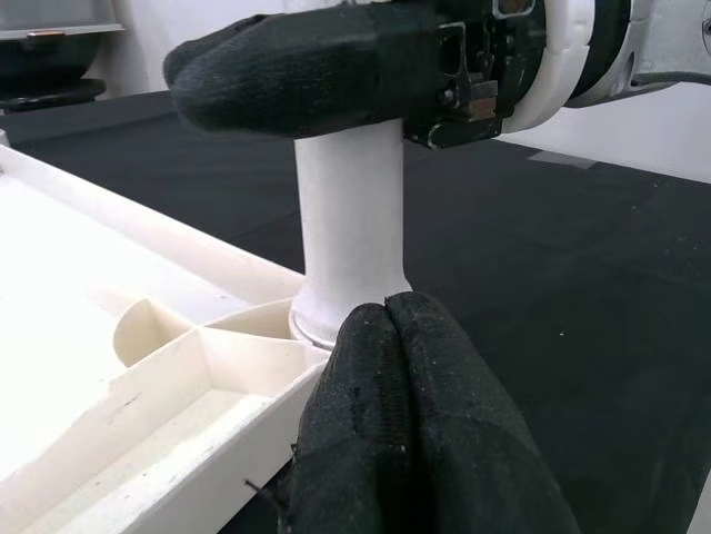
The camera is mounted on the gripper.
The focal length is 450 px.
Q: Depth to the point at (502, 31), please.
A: 12.3 cm
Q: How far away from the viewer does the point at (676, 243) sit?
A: 34.5 cm
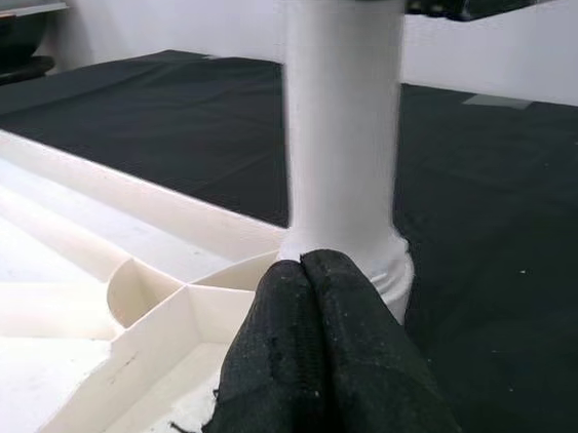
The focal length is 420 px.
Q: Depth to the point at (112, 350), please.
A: 13.7 cm
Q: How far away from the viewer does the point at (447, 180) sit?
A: 34.6 cm
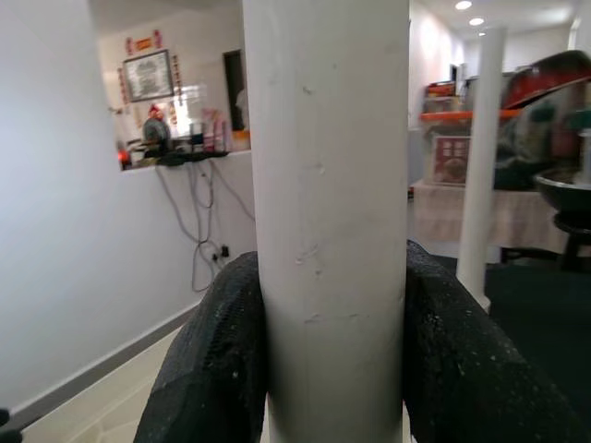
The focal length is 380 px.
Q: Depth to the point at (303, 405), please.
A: 7.2 cm
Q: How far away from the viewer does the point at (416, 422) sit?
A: 6.8 cm
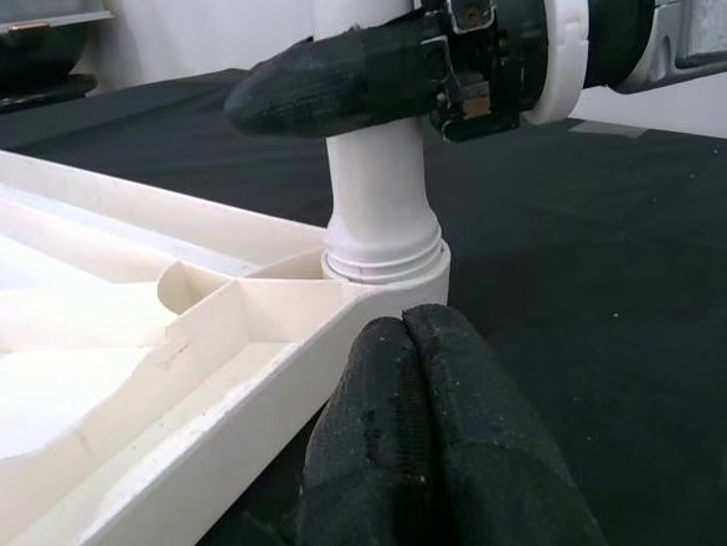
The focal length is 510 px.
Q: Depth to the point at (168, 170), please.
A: 52.8 cm
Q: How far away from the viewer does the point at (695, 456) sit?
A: 18.9 cm
